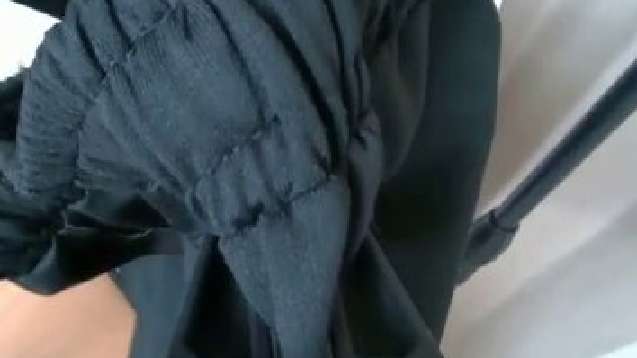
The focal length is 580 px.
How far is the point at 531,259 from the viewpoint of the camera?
888 millimetres

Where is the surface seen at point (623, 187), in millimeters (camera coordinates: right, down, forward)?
(348, 12, 722)

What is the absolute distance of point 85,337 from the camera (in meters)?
1.154

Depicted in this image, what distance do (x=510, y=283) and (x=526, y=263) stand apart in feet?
0.208

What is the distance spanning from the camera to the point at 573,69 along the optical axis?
640mm

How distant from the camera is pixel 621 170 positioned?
699 mm

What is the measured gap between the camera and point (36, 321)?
3.757 ft

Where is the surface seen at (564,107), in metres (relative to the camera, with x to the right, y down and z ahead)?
(0.256, -0.075, 0.659)

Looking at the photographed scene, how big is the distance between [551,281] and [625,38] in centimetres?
41.4

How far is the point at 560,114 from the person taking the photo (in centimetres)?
66.6

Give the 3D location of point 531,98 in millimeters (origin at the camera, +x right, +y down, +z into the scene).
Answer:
(237, -91, 699)

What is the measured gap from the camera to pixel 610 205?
2.471 ft

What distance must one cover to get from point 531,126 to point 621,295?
0.247 m

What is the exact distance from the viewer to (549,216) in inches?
31.41

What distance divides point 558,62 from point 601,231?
0.842ft

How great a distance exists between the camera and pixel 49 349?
1.119 m
